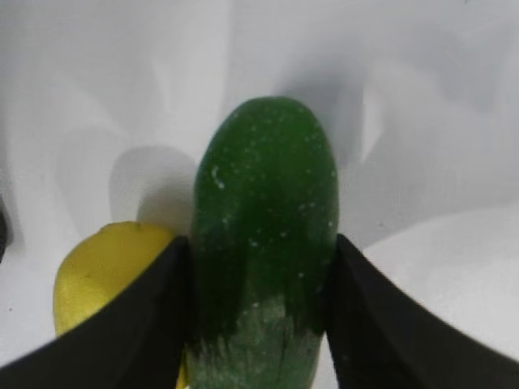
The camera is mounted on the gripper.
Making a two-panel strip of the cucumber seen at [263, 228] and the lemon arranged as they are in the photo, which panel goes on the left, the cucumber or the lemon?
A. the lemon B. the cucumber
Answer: A.
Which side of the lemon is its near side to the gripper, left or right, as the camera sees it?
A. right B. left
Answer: A.
